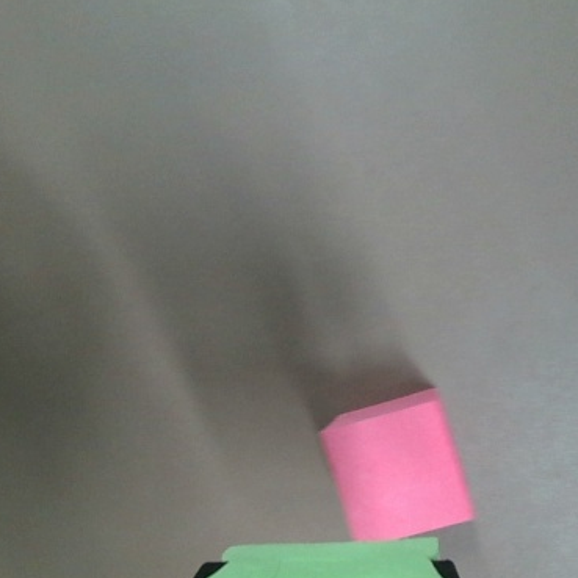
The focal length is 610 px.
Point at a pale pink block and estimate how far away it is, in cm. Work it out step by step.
Position in the image: (390, 451)
Opposite edges: (338, 487), (457, 451)
Size in the image = √((457 - 338)² + (487 - 451)²) = 124 px
True size ≈ 5.9 cm
Distance = focal length × true size / size in the image = 610 × 5.9 / 124 = 29.0 cm
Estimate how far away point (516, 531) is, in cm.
34.5
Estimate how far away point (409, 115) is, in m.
0.337
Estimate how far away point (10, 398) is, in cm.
36.8
